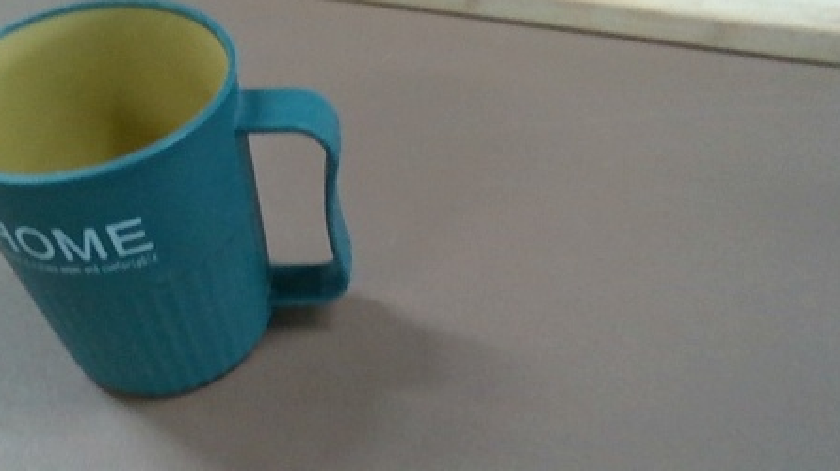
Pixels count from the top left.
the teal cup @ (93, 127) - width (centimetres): 9
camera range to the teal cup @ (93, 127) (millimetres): 242
